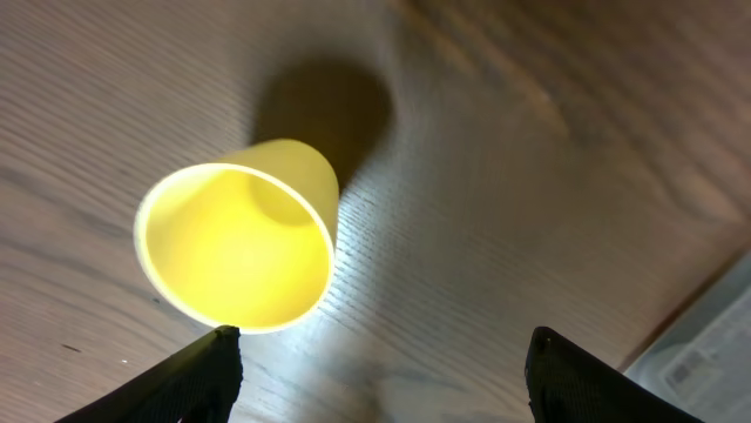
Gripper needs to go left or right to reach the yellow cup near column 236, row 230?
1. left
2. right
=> 1.
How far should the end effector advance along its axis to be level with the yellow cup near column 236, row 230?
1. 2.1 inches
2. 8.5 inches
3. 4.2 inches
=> 3.
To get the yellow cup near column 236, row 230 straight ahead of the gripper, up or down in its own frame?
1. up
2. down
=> 2.
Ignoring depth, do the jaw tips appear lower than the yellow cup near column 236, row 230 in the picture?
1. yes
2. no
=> 1.
